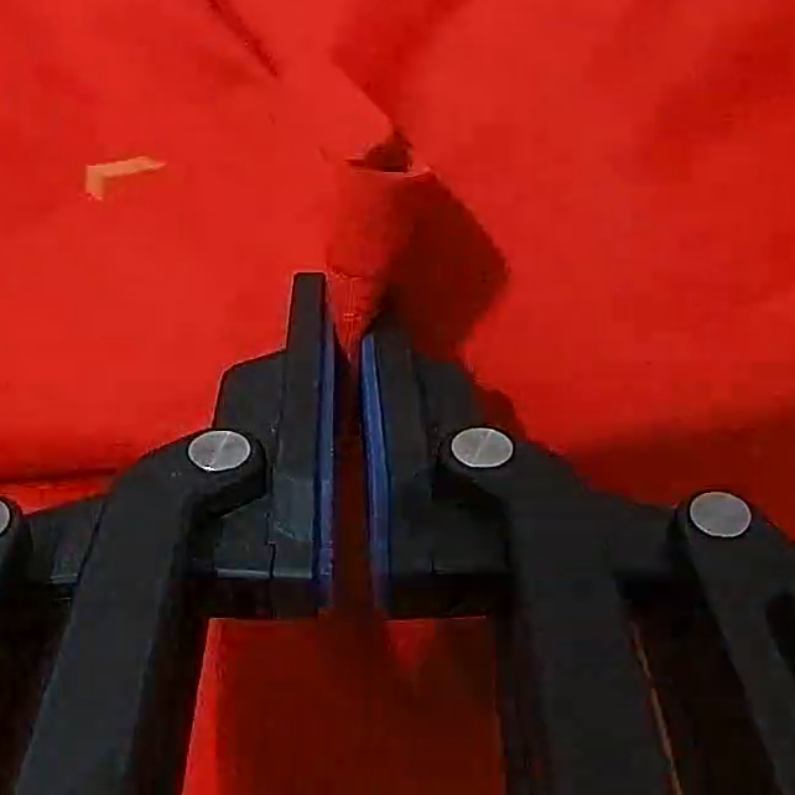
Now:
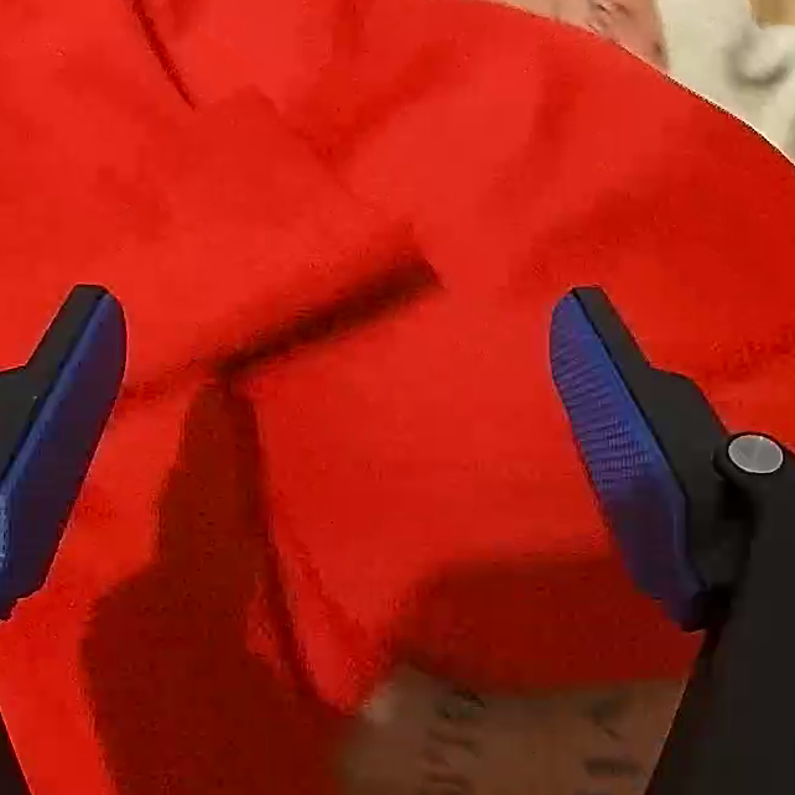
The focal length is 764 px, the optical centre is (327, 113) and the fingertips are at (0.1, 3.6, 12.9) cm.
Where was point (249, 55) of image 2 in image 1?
out of view
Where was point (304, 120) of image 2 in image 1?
[372, 23]
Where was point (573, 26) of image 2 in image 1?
out of view
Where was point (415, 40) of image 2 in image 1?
out of view
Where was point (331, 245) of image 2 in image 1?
[428, 149]
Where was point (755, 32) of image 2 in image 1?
out of view
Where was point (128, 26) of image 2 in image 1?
out of view
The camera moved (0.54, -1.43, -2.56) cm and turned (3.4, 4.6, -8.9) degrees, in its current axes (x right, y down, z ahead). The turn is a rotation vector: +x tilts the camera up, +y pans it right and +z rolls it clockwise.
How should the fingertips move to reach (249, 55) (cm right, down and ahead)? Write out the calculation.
Same point in image 1: out of view, so can't triangulate
Estimated depth ≈ 27.0 cm
Right of the camera = (x − centre x) × depth ÷ focal length = (249 − 327) × 27.0 ÷ 764 = -2.8 cm
Down from the camera = (y − centre y) × depth ÷ focal length = (55 − 113) × 27.0 ÷ 764 = -2.0 cm
From the fingertips = (right, down, depth) − fingertips = (-2.8, -2.0, 27.0) − (0.1, 3.6, 12.9) = (-2.9, -5.6, 14.1) cm
Between the fingers? no
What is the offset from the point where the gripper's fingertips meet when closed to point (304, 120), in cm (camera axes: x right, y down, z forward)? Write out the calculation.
Same point in image 1: (372, 23)
Lens distortion: small
Corrected for the turn = (372, 23) rotated by (-3.4, -4.6, 8.9) degrees = (321, 72)
Parallax in y = 72 − 120 = -48 px
Pixels from centre = 72 − 113 = -41 px
Depth = (focal length × move down − pixels from centre × move ahead) ÷ parallax = (764 × (-1.43) − (-41) × (-2.56)) ÷ (-48) = (-1092.52 − 104.96) ÷ (-48) = -1197.48 ÷ (-48) = 24.9 cm
Right of the camera = (x − centre x) × depth ÷ focal length = (304 − 327) × 24.9 ÷ 764 = -0.7 cm
Down from the camera = (y − centre y) × depth ÷ focal length = (120 − 113) × 24.9 ÷ 764 = 0.2 cm
From the fingertips = (right, down, depth) − fingertips = (-0.7, 0.2, 24.9) − (0.1, 3.6, 12.9) = (-0.8, -3.4, 12.0) cm
Between the fingers? no
